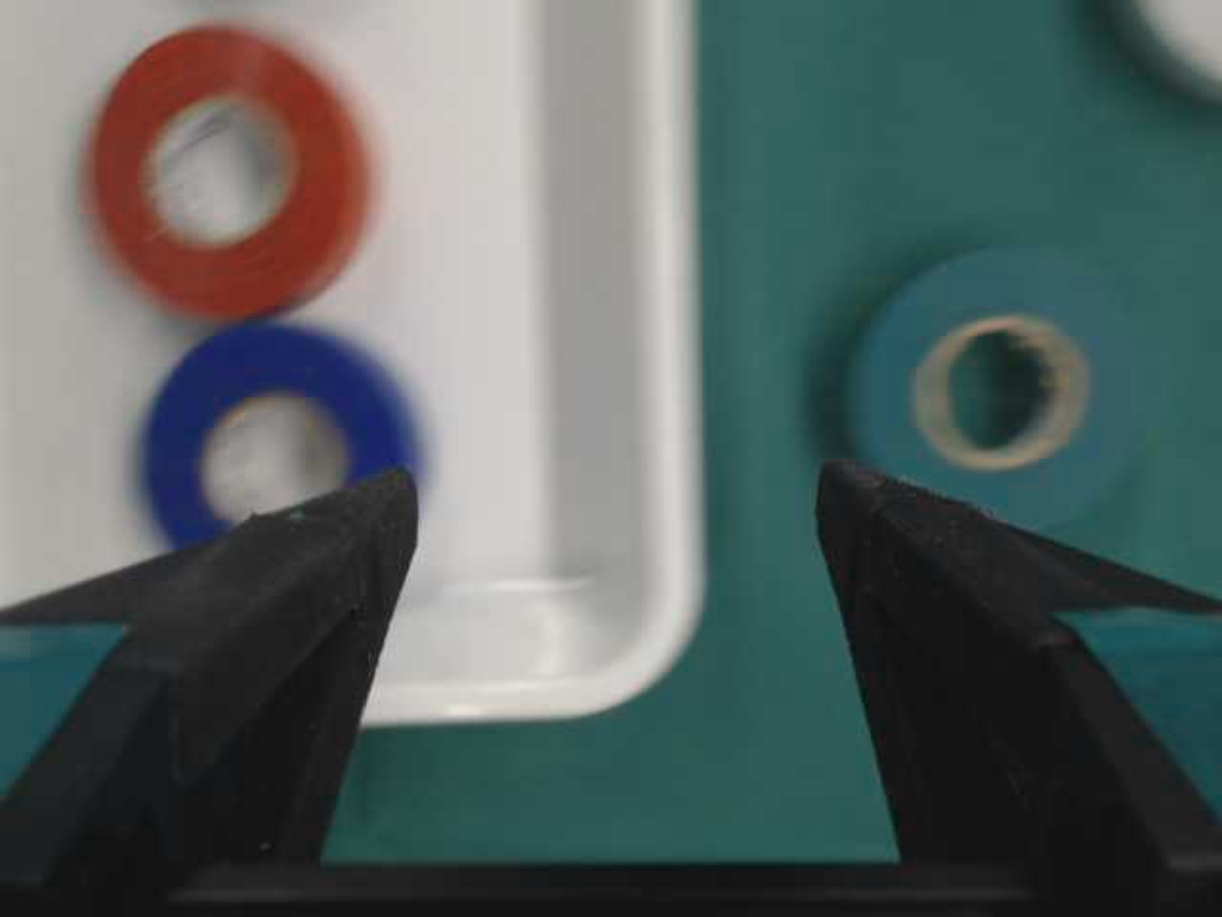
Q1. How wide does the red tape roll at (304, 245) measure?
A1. approx. 7.3 cm

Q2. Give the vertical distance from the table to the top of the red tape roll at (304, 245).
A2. approx. 2.3 cm

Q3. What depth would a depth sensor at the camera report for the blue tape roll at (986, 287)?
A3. approx. 29.8 cm

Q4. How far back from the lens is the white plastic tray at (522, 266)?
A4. approx. 32.7 cm

